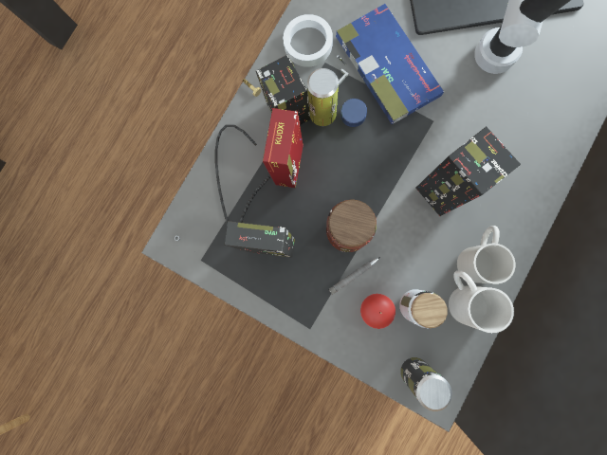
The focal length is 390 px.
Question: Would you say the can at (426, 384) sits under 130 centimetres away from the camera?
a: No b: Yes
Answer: b

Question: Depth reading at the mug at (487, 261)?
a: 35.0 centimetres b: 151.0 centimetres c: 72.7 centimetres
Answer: c

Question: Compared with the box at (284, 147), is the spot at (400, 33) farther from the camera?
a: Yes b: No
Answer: a

